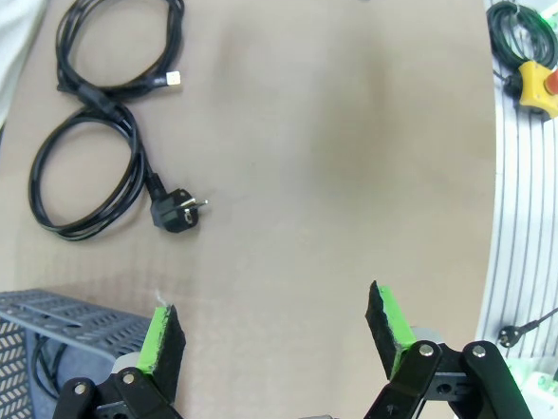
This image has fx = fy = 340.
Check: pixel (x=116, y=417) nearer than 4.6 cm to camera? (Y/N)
N

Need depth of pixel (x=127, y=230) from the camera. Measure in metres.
0.327 m.

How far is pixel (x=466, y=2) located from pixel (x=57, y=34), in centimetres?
~52.9 cm

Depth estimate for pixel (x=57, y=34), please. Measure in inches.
Pixel (x=57, y=34) sits about 13.7 in away.

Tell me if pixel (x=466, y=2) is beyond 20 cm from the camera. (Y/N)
Y

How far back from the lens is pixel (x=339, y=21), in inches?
Roughly 13.2 in.

